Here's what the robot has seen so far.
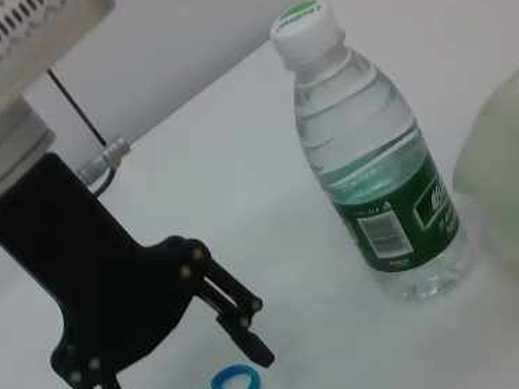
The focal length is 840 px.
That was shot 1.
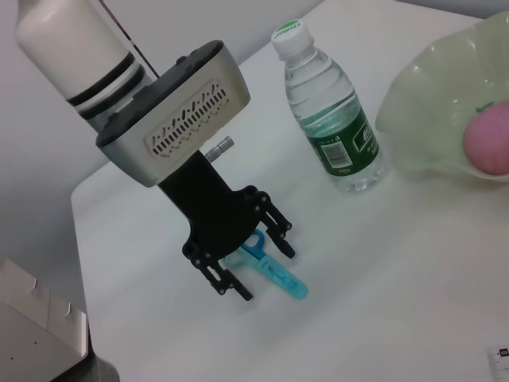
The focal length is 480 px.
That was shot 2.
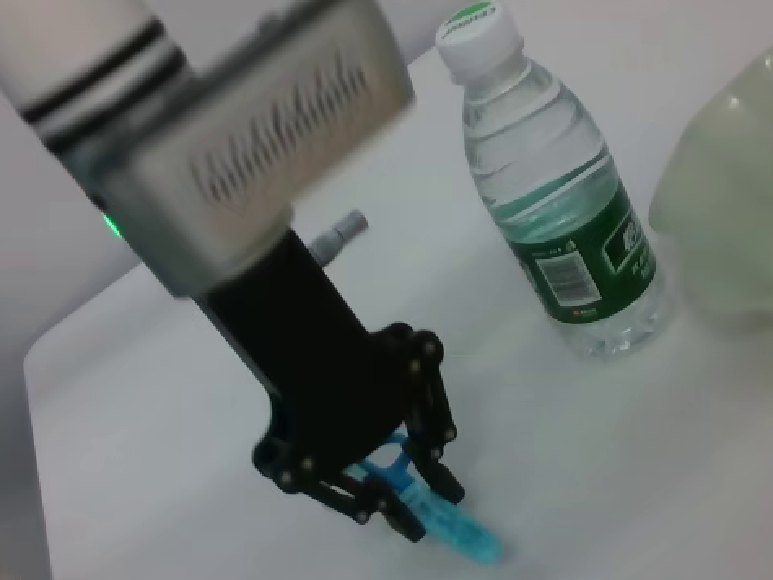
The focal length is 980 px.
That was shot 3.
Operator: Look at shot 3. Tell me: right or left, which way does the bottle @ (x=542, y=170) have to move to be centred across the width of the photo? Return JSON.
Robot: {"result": "left"}
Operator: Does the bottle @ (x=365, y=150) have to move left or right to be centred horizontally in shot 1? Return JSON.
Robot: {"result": "left"}
